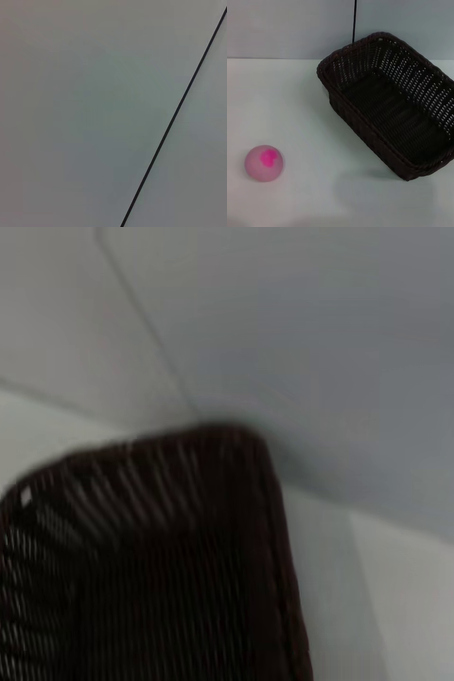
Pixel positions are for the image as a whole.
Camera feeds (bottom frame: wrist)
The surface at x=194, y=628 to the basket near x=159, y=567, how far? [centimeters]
6.3 centimeters
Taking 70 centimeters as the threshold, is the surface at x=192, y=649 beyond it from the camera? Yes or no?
no
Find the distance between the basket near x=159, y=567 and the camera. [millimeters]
466 millimeters
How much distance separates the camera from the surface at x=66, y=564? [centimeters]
47.4 centimeters
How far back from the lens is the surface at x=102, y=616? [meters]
0.453 meters
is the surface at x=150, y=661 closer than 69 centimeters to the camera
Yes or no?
yes
